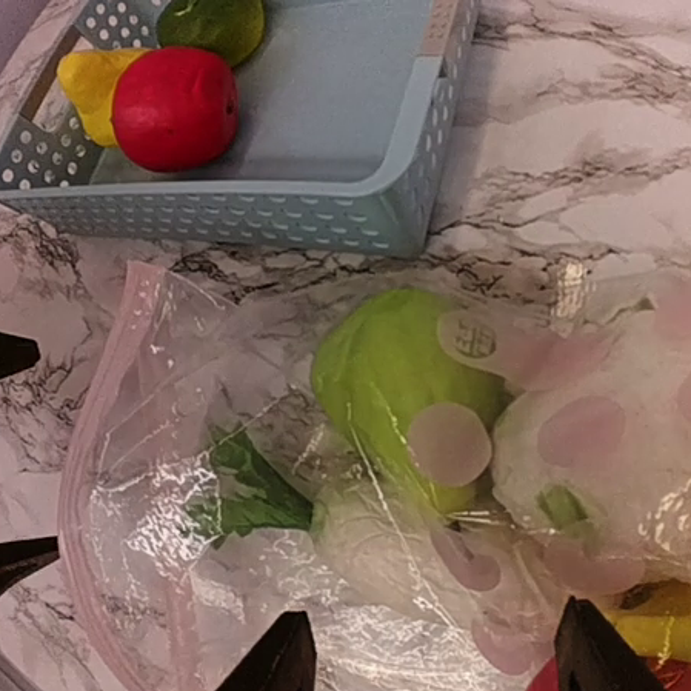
between the green fruit at (x=222, y=26) and the red fruit at (x=174, y=114), the one farther from the fingertips is the green fruit.
In this photo, the way the bag at (x=410, y=460) must go, left or right, to reach the red fruit at (x=174, y=114) is left.
In image terms, the vertical direction the bag at (x=410, y=460) must move to reach the red fruit at (x=174, y=114) is up.
